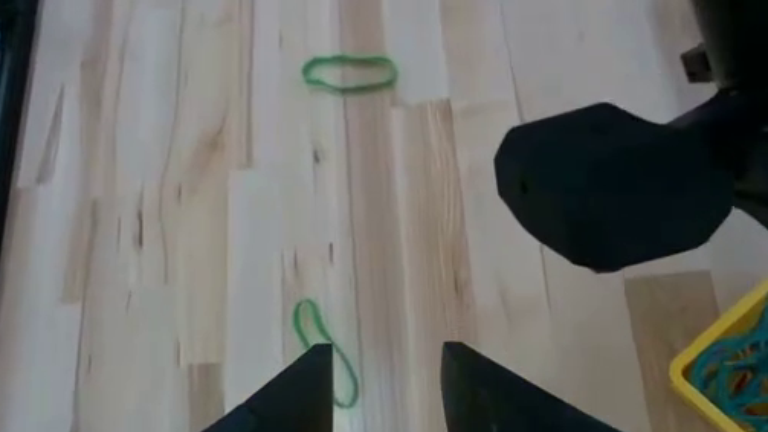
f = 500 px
Could you estimate how far the yellow bin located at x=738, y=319 is from the fingertips of the gripper (centimeters)? Round it. Format: JSON

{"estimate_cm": 22}

